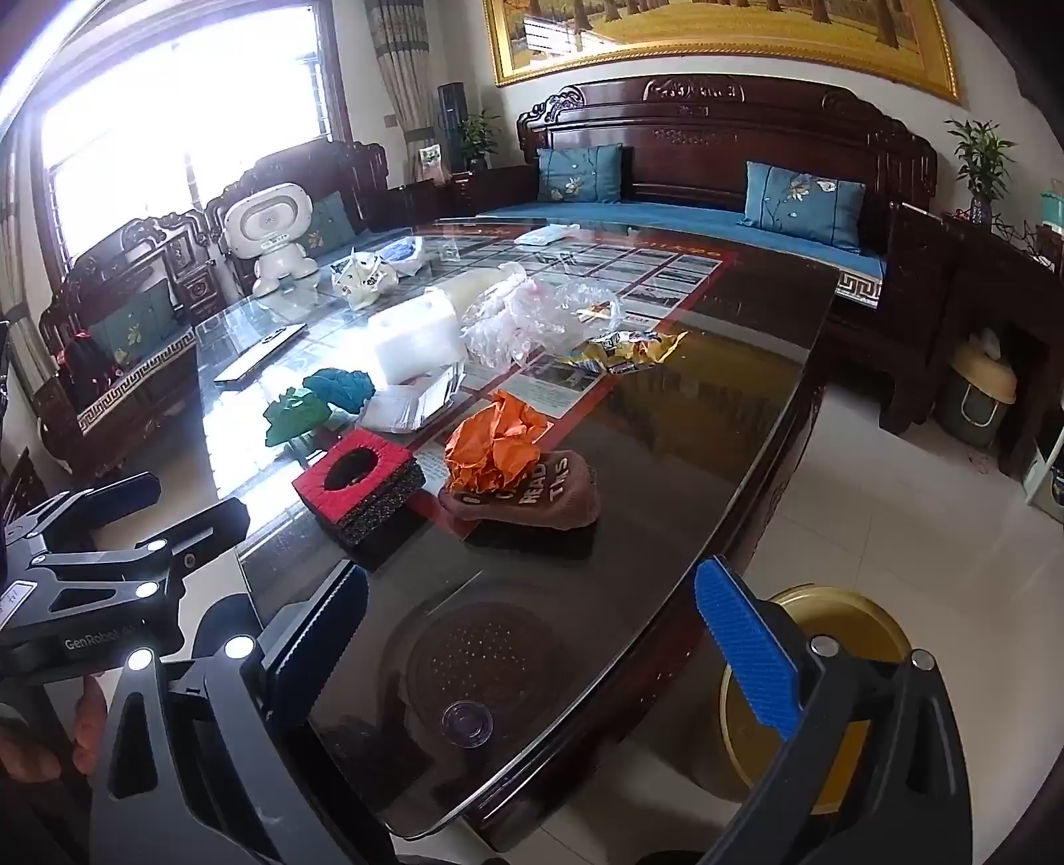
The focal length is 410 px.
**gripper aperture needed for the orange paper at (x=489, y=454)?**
Around 0.048 m.

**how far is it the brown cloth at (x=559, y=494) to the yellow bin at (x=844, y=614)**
Around 0.460 m.

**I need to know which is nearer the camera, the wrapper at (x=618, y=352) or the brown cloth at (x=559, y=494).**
The brown cloth.

